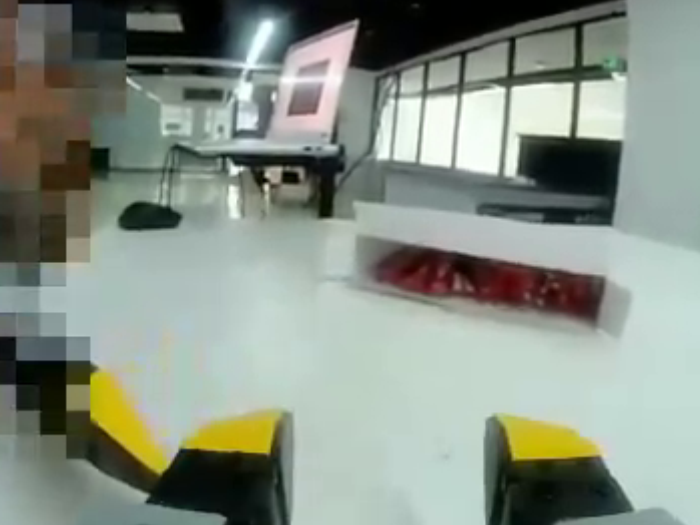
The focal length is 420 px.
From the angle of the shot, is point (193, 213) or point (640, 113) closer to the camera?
point (193, 213)

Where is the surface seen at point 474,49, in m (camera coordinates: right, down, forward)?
(1.398, -2.426, 4.215)

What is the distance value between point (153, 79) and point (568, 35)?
183.84 inches

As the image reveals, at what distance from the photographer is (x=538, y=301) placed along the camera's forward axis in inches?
14.14

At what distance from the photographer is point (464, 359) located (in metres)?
0.277

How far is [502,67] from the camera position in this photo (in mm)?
3857

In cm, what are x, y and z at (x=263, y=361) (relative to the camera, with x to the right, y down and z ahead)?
(-5.5, 6.4, 26.2)

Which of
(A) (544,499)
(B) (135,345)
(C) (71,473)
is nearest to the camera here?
(A) (544,499)

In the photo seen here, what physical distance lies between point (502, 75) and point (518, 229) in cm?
427.5

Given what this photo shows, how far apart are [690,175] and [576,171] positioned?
44.45 inches

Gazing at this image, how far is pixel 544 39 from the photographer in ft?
10.859

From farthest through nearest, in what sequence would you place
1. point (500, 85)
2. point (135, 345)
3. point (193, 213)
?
point (500, 85)
point (193, 213)
point (135, 345)

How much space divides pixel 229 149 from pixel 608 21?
3.524 meters

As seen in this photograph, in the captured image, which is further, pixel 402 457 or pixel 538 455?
pixel 402 457

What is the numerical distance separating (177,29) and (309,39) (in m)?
4.623

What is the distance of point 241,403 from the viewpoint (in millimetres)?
215

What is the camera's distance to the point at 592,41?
2.817m

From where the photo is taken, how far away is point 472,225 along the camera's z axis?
14.20 inches

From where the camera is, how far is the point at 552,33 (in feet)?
10.533

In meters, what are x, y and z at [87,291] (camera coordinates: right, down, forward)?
(-0.237, 0.033, 0.327)

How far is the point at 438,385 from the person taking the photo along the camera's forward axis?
243 millimetres

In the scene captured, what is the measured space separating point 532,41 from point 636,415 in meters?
4.272

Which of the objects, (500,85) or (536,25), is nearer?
(536,25)
